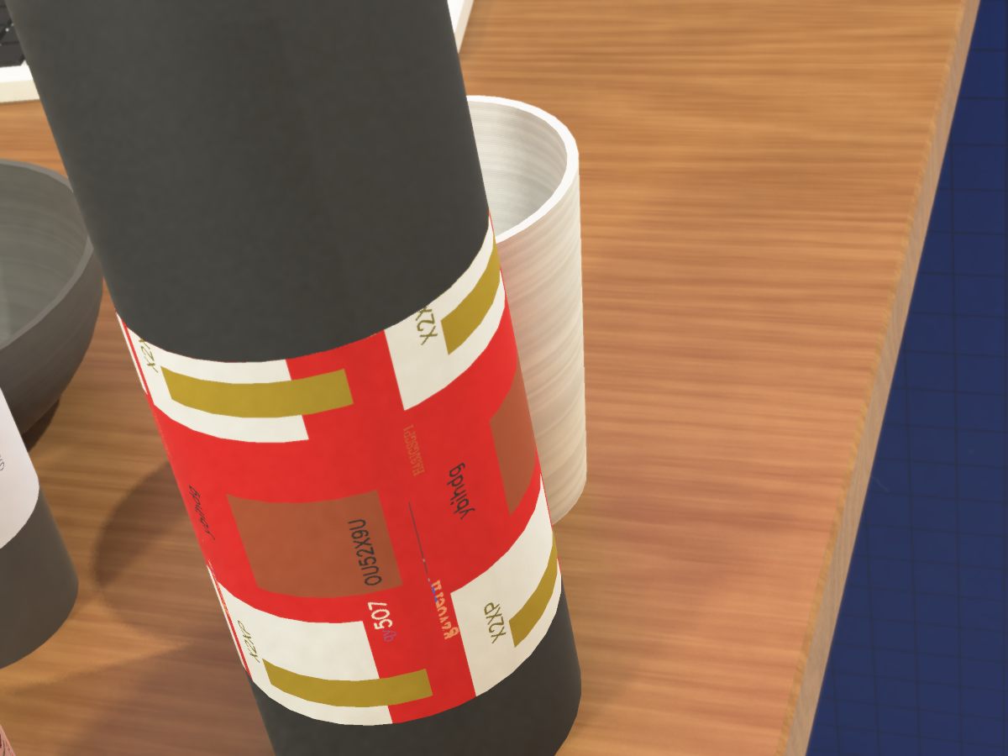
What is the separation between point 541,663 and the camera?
18.90 inches

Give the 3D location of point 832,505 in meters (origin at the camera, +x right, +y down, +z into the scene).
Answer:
(0.098, 0.038, 0.556)

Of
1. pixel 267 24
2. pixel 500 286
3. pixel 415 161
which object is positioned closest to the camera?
pixel 267 24

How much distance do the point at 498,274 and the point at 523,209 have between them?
0.134 m

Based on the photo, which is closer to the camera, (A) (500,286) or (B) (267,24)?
(B) (267,24)

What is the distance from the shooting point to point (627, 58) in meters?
0.787

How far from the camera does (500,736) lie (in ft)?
1.567

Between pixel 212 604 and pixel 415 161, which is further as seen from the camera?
pixel 212 604

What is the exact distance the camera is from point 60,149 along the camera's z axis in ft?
1.275

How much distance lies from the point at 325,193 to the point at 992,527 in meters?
0.824

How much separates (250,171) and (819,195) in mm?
361

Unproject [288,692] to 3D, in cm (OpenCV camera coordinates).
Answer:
(-5.4, 7.8, 46.7)

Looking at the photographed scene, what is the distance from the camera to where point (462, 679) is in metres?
0.460

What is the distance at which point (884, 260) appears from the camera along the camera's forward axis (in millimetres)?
647

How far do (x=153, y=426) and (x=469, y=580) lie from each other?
0.227 m

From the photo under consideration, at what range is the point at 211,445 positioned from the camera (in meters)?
0.416

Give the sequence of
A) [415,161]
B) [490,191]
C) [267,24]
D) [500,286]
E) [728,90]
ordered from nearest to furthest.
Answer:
[267,24]
[415,161]
[500,286]
[490,191]
[728,90]

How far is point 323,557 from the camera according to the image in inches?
16.86

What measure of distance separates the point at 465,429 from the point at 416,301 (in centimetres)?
4.0

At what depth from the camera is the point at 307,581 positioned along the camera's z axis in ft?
1.425

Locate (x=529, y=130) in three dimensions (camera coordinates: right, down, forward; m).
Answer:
(0.007, -0.072, 0.542)

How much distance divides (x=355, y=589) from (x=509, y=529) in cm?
4.1
